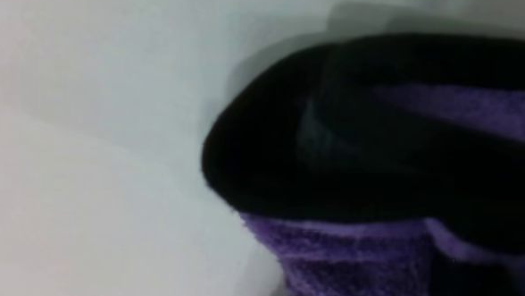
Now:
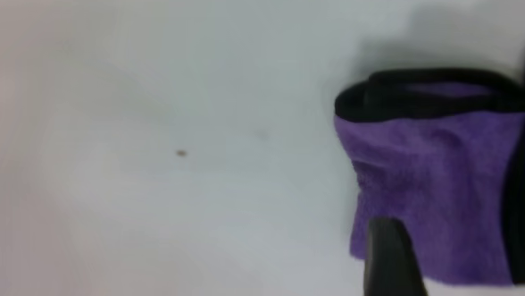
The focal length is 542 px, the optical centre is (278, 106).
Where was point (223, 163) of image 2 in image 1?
out of view
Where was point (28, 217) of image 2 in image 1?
out of view
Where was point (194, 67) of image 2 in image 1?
out of view
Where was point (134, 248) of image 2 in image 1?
out of view
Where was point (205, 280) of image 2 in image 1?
out of view
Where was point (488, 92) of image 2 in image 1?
out of view
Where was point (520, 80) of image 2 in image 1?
out of view
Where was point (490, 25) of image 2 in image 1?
out of view
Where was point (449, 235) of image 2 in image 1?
out of view
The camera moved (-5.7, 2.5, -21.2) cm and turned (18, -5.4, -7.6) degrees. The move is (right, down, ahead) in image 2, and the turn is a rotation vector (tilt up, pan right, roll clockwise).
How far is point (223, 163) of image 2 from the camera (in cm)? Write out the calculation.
Match in image 1: out of view, so can't triangulate
Estimated depth ~ 34.5 cm
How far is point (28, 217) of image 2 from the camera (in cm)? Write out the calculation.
Match in image 1: out of view, so can't triangulate
Estimated depth ~ 38.8 cm
